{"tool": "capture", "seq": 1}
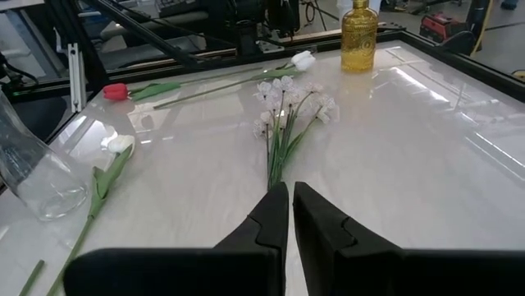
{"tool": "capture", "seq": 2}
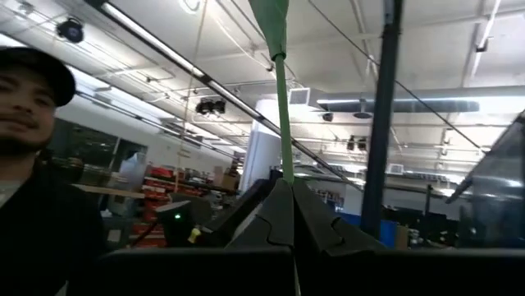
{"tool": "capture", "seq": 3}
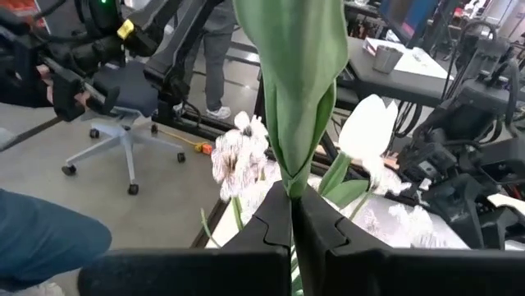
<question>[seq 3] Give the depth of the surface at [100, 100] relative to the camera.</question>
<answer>Its depth is about 38.9 cm.</answer>
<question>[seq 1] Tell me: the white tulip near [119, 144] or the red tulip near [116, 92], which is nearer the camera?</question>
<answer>The white tulip sits closer.</answer>
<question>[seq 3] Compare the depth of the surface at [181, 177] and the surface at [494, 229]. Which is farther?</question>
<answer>Farther: the surface at [181, 177]</answer>
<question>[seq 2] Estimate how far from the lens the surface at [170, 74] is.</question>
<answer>425.2 cm or so.</answer>
